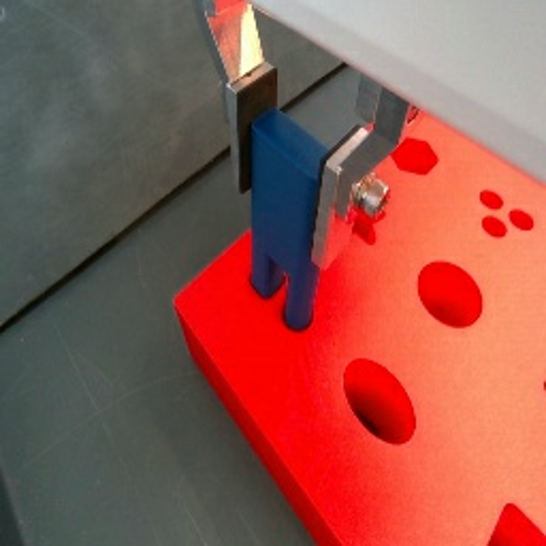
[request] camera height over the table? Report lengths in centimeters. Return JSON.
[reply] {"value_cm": 20.6}
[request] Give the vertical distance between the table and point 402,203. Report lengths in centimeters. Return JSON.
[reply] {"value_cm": 4.9}
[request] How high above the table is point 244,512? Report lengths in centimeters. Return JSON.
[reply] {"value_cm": 0.0}
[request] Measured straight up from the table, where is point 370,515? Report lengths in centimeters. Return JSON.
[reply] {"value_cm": 4.8}
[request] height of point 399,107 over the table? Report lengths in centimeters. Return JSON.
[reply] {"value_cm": 14.9}
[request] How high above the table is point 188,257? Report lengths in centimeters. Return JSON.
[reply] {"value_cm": 0.0}
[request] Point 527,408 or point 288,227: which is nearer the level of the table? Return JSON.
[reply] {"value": "point 527,408"}
